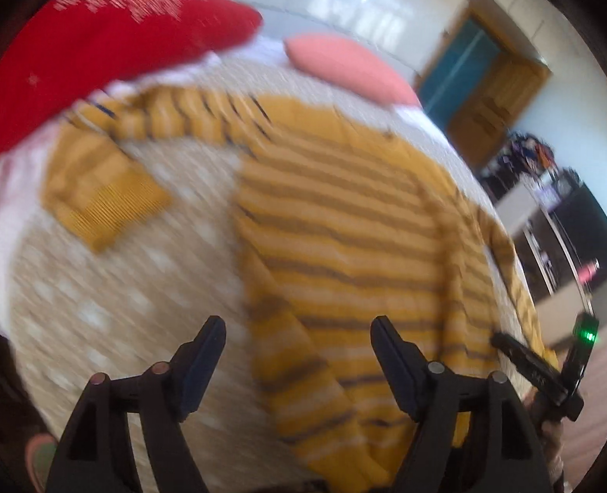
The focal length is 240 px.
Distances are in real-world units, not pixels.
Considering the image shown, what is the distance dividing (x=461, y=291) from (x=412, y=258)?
0.065 m

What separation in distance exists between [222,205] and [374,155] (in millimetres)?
262

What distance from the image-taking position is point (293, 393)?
4.58 inches

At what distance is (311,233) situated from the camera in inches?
7.55

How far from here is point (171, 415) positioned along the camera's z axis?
0.154 ft

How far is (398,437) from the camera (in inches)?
4.83

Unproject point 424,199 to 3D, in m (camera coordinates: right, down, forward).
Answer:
(0.178, -0.071, 0.315)

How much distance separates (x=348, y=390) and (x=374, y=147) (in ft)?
1.174

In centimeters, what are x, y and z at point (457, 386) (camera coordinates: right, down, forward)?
(5.2, 4.6, 5.7)

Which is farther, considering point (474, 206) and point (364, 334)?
point (474, 206)

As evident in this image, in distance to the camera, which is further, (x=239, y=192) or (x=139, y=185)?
(x=239, y=192)

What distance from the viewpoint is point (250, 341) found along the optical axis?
0.132 m

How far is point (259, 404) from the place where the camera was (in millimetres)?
114

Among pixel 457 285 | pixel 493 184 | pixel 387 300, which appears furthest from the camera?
pixel 493 184

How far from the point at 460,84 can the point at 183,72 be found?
3.469 m

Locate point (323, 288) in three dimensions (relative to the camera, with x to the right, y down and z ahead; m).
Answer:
(0.014, 0.029, 0.163)

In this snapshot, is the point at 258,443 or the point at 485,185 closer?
the point at 258,443

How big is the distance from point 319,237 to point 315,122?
0.757ft

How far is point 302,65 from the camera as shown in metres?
0.493

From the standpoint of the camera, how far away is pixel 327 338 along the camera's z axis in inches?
5.73

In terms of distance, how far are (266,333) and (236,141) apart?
201mm

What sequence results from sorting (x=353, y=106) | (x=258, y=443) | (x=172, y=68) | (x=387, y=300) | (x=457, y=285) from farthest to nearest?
(x=353, y=106) → (x=172, y=68) → (x=457, y=285) → (x=387, y=300) → (x=258, y=443)

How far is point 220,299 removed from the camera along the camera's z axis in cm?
13.8
